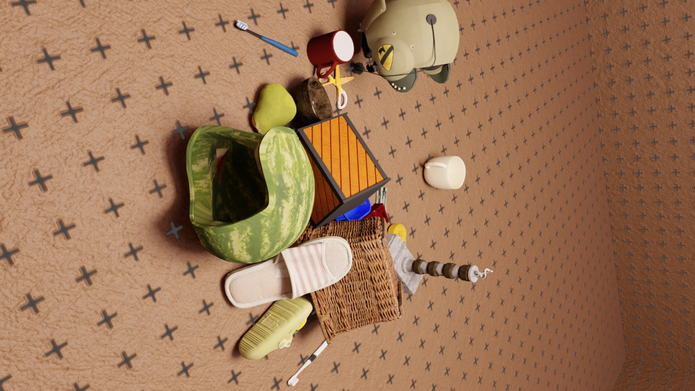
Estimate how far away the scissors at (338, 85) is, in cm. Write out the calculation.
Edges: (337, 64), (340, 109)
Physical span across the view ≈ 11.0 cm
Span in pixels = √((340 - 337)² + (109 - 64)²) = 45 px
Focal length ≈ 500 px
Distance = focal length × physical span / span in pixels = 500 × 11.0 / 45 = 122.2 cm
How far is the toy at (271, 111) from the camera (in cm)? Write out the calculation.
Edges: (266, 85), (265, 133)
Physical span across the view ≈ 10.0 cm
Span in pixels = √((266 - 265)² + (133 - 85)²) = 48 px
Distance = focal length × physical span / span in pixels = 500 × 10.0 / 48 = 104.2 cm
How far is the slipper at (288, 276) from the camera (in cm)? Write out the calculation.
Edges: (226, 296), (351, 250)
Physical span across the view ≈ 26.3 cm
Span in pixels = √((351 - 226)² + (296 - 250)²) = 133 px
Distance = focal length × physical span / span in pixels = 500 × 26.3 / 133 = 98.9 cm
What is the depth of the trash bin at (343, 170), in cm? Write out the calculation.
Edges: (305, 126), (352, 210)
Physical span across the view ≈ 20.3 cm
Span in pixels = √((352 - 305)² + (210 - 126)²) = 96 px
Distance = focal length × physical span / span in pixels = 500 × 20.3 / 96 = 105.7 cm
